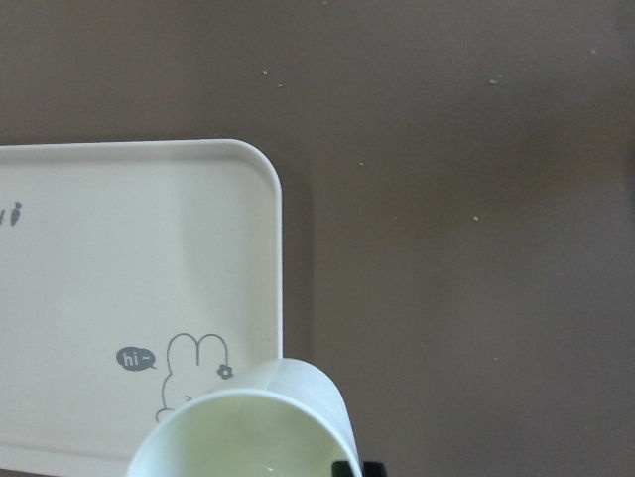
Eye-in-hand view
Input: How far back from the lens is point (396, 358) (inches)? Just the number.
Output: 10.7
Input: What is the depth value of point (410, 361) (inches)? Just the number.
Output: 10.7
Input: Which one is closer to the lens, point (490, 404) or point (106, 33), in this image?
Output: point (490, 404)
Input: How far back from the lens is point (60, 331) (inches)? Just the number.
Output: 12.4
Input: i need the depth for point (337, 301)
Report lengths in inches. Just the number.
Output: 11.0
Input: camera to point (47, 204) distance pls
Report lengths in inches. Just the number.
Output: 12.4
